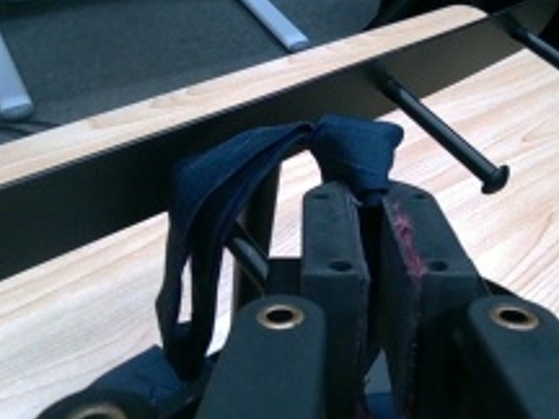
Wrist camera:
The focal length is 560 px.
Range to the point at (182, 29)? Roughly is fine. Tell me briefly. From where the picture was taken, the point at (182, 29) is about 63 inches away.
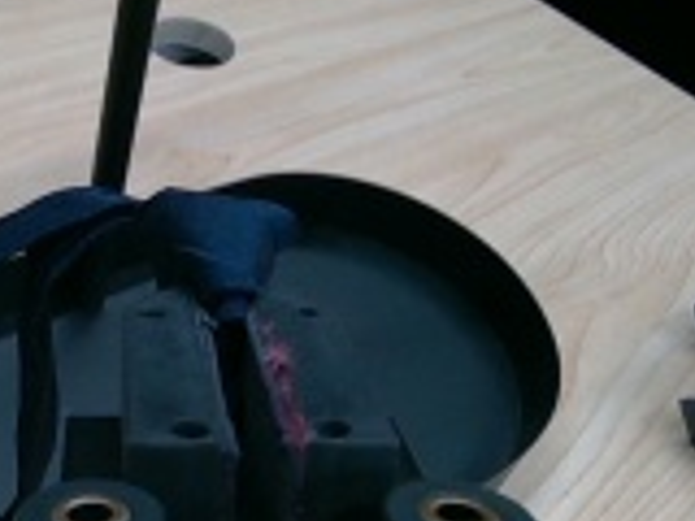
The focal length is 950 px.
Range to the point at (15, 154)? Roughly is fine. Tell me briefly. From where the picture was taken, the point at (15, 154) is about 16 inches away.
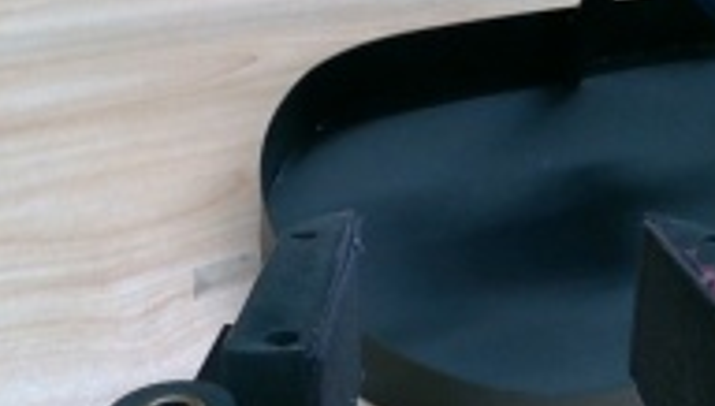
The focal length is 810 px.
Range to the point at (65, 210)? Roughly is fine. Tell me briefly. From where the picture was taken, the point at (65, 210) is about 10 inches away.
